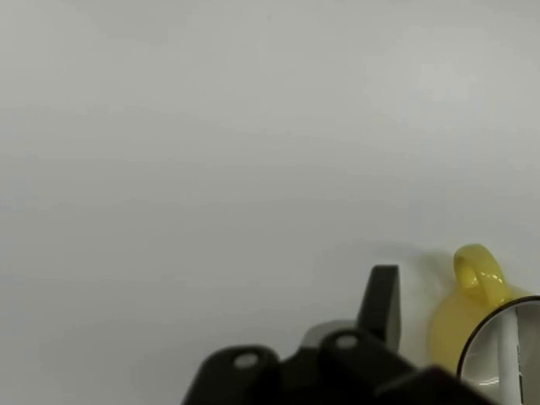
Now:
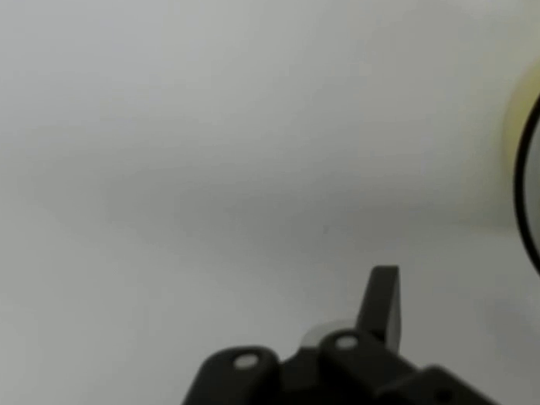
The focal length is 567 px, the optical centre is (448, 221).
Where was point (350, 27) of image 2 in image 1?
[328, 316]
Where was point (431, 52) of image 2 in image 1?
hidden
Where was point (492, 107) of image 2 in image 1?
[416, 336]
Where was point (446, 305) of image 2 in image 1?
out of view
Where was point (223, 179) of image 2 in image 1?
out of view
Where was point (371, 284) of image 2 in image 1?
on the gripper
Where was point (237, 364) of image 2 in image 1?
on the gripper
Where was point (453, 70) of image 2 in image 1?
hidden
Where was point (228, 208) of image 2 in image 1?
out of view
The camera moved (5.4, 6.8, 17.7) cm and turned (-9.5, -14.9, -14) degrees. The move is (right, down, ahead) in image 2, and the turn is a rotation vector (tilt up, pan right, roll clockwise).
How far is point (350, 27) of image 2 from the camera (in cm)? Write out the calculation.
Match in image 1: (328, 316)
Lens distortion: small
Without the rotation = (328, 316) rotated by (9.5, 14.9, 14) degrees = (469, 207)
Shift in y = 207 - 27 = 180 px
Pixels from centre = 207 - 221 = -14 px
Depth = (focal length × move down - pixels from centre × move ahead) / shift = (567 × 6.8 - (-14) × 17.7) / 180 = (3855.6 - (-247.8)) / 180 = 4103.4 / 180 = 22.8 cm
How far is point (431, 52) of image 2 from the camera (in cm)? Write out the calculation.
Match in image 1: hidden, so can't triangulate
Depth ≈ 22.8 cm
